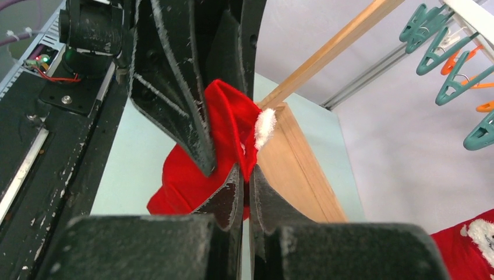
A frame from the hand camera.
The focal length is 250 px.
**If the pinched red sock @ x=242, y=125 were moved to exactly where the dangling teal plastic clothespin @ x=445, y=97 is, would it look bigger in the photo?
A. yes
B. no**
B

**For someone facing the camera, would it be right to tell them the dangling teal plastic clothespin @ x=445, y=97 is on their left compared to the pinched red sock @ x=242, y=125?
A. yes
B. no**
A

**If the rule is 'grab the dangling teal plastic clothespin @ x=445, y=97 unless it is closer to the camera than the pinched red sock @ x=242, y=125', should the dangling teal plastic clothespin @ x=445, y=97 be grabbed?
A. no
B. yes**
B

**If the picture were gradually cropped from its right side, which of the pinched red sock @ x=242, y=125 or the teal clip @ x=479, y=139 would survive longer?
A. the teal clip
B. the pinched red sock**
B

